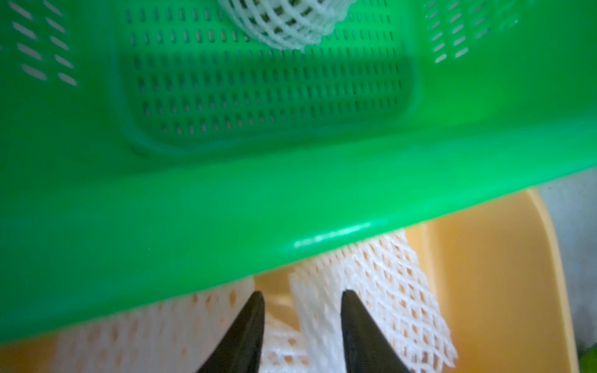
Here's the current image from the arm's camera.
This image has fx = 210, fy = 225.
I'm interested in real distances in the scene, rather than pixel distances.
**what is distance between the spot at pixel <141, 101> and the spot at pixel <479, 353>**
about 244 millimetres

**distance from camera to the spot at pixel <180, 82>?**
about 116 millimetres

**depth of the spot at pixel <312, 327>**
about 108 millimetres

